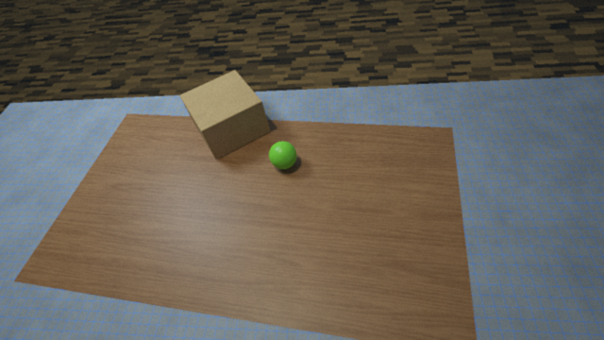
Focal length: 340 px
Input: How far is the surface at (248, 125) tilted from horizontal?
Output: Around 90°
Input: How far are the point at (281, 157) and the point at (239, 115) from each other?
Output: Around 0.097m
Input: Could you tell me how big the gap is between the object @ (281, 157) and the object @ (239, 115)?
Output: Around 0.056m
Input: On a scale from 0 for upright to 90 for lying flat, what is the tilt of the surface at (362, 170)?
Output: Around 90°
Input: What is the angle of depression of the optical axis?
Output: Around 53°
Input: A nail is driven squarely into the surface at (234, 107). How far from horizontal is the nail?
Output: Around 90°
